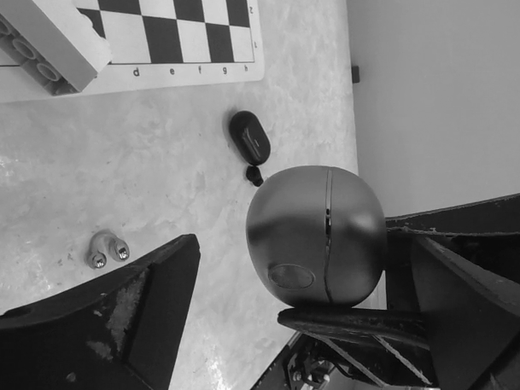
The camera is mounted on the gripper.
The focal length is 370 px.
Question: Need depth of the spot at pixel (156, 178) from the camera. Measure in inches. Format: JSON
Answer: {"result_in": 13.1}

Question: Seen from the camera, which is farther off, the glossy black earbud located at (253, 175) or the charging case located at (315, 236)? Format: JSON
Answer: {"result": "glossy black earbud"}

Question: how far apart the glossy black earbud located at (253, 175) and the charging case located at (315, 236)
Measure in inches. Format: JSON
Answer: {"result_in": 13.0}

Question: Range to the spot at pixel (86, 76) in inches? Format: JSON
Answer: {"result_in": 9.6}

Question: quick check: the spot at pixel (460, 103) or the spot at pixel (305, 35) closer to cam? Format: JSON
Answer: {"result": "spot at pixel (305, 35)"}

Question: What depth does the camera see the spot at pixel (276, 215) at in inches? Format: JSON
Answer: {"result_in": 4.4}

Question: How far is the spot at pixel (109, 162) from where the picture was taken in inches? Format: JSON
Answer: {"result_in": 11.7}

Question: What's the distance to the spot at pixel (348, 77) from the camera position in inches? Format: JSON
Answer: {"result_in": 26.3}

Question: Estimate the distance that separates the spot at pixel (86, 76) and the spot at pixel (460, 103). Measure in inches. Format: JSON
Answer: {"result_in": 24.9}

